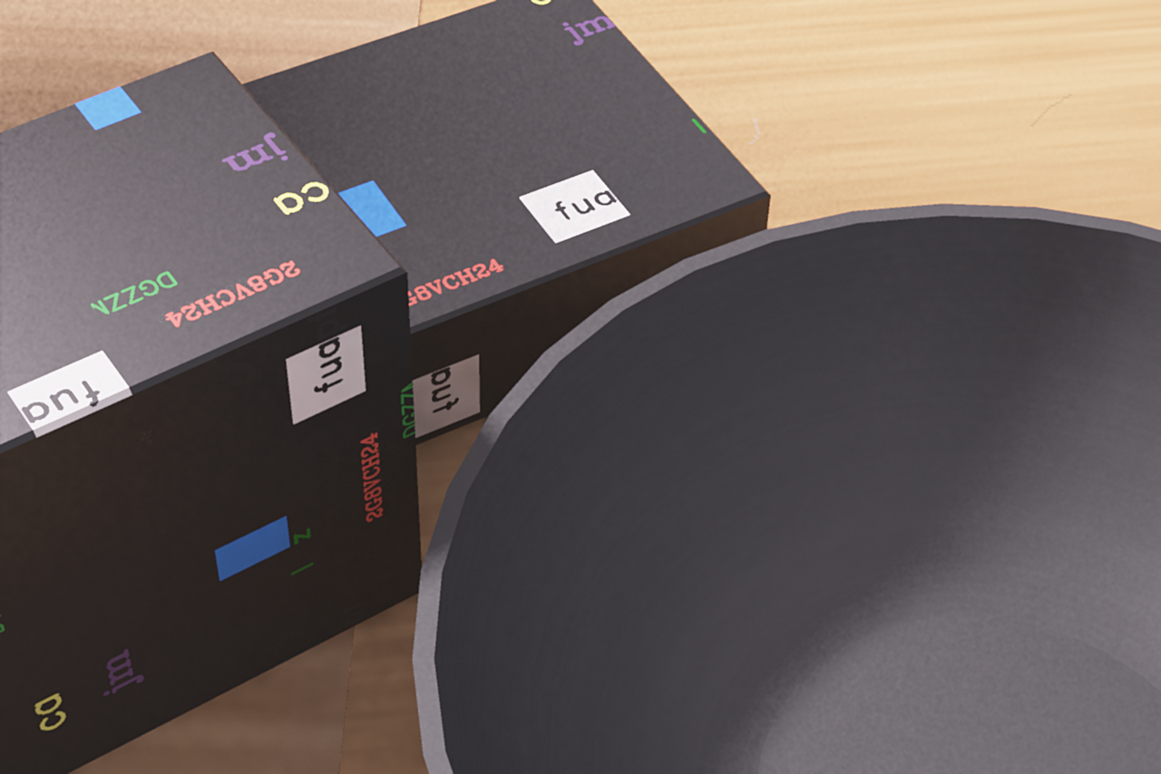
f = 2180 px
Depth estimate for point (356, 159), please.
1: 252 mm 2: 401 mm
2
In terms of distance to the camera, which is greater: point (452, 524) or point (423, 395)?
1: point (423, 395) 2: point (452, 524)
1
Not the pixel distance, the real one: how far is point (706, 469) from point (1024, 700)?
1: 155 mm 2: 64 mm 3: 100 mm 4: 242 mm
2
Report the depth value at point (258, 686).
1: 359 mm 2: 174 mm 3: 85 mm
1
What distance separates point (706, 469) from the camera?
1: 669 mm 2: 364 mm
2
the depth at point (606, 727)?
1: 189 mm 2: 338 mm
2
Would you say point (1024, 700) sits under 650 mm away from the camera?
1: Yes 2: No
1
